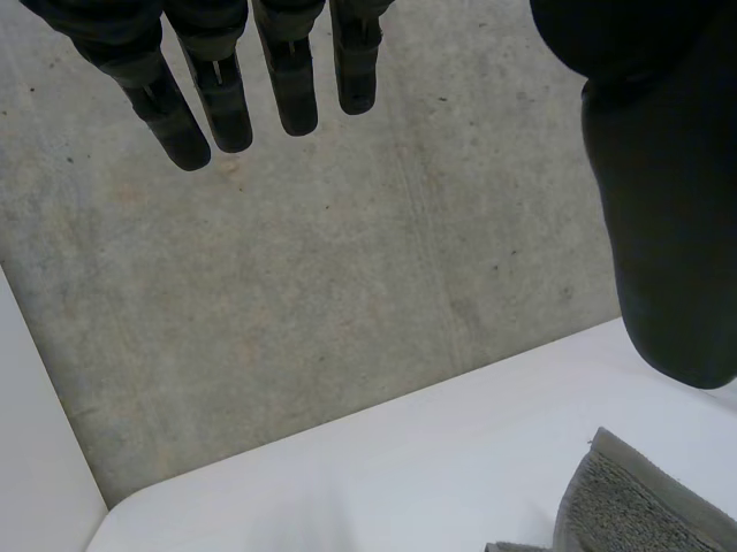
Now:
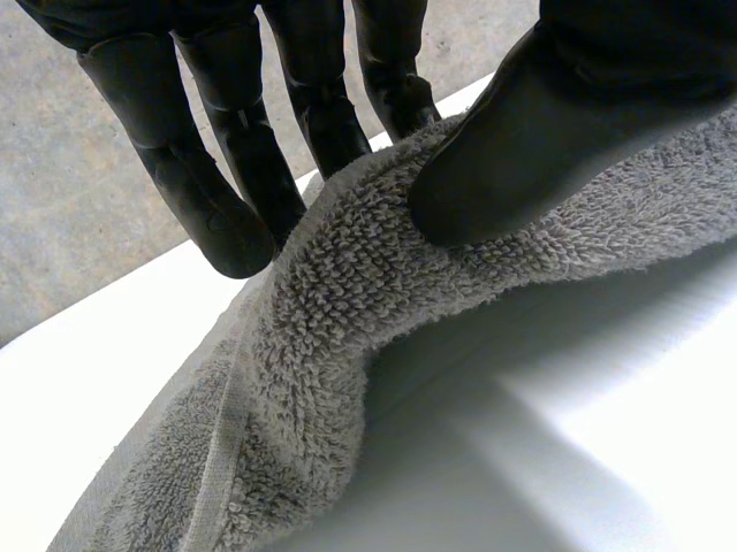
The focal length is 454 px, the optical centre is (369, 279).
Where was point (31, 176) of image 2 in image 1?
[189, 360]
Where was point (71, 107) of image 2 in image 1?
[237, 311]
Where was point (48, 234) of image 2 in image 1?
[187, 409]
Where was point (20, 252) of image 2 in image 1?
[160, 420]
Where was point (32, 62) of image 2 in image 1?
[220, 275]
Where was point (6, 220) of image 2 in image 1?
[159, 392]
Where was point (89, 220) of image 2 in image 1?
[222, 402]
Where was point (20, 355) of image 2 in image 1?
[134, 525]
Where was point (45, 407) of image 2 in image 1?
out of view
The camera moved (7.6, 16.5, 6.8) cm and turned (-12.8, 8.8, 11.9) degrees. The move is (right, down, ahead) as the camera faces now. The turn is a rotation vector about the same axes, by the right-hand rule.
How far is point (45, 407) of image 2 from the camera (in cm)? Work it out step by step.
Match in image 1: out of view, so can't triangulate
Depth ≈ 40.4 cm
